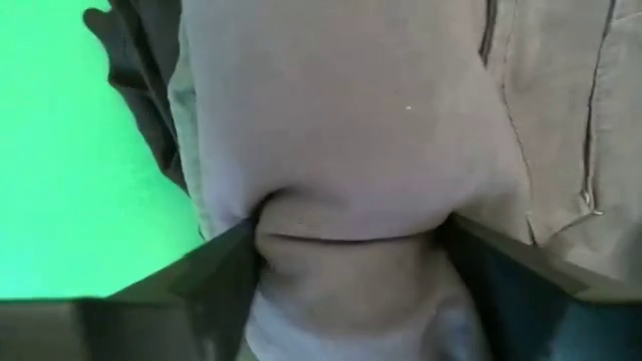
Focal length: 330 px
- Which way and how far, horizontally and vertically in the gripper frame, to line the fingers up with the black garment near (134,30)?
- 9.4 cm left, then 6.8 cm up
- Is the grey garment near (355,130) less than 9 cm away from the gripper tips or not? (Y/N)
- Y
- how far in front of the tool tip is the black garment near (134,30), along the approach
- 6.2 cm
